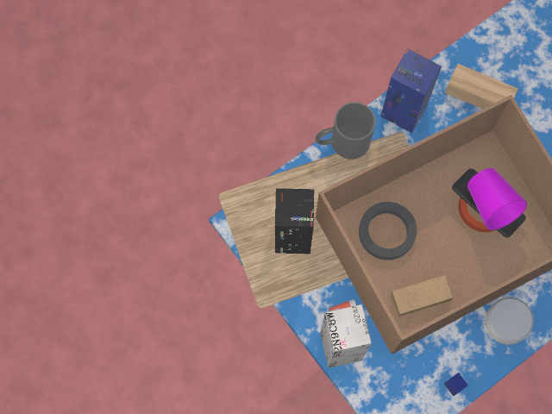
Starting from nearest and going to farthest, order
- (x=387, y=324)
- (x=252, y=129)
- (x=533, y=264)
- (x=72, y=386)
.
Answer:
(x=387, y=324) → (x=533, y=264) → (x=72, y=386) → (x=252, y=129)

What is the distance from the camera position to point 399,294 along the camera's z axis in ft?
6.566

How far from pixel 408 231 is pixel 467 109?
29.2 cm

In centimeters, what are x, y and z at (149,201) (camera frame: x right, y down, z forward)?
(-34.6, -1.5, 294.0)

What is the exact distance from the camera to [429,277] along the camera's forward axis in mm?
2041

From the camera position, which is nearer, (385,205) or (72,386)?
(385,205)

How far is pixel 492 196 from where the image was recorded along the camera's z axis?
77.03 inches

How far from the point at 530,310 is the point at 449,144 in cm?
34.7

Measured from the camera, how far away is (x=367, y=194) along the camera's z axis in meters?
2.086

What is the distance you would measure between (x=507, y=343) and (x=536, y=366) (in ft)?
2.864

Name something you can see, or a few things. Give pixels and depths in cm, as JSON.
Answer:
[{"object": "mug", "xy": [351, 126], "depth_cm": 212.3}, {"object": "block", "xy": [477, 87], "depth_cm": 209.7}]

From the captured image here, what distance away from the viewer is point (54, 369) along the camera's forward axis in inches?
110.81

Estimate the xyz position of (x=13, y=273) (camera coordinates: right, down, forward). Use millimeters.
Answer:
(-705, 180, 2885)

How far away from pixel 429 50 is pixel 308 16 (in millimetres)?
361

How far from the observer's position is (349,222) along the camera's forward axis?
6.793 feet

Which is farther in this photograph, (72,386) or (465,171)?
(72,386)

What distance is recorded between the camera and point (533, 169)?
2018 mm

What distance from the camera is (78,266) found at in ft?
9.483
